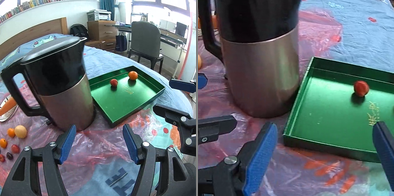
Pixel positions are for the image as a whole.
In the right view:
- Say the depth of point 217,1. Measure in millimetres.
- Around 203 millimetres.
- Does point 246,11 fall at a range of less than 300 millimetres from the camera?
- yes
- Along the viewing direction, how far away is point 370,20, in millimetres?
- Its depth is about 680 millimetres.
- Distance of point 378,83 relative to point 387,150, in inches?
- Best guess: 13.6 inches.
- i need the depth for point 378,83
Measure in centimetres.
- About 39.4 centimetres from the camera.
